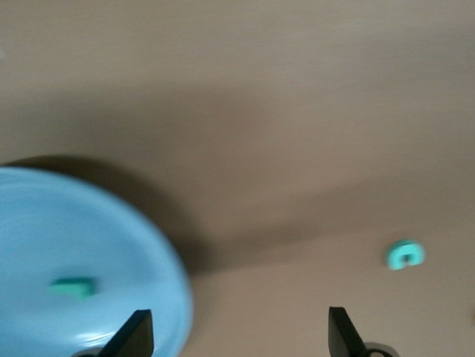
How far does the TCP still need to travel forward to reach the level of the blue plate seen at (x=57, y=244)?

I'd say 0.055 metres.

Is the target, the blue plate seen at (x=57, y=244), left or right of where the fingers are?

Confirmed: left.

